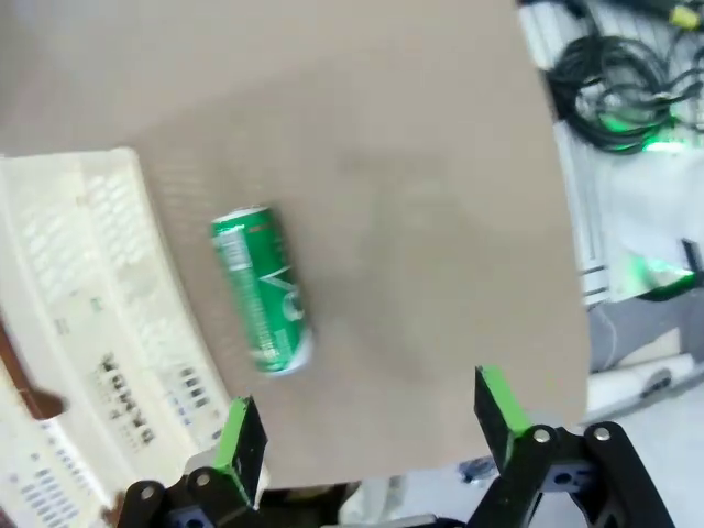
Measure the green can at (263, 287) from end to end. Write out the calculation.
Real size: about 13.0 cm
Edge pixels: (237, 209), (292, 369)
Apparent size = sqrt((292 - 237)^2 + (369 - 209)^2) = 169 px
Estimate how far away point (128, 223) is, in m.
0.27
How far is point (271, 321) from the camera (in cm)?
29.1
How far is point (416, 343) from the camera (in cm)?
33.8
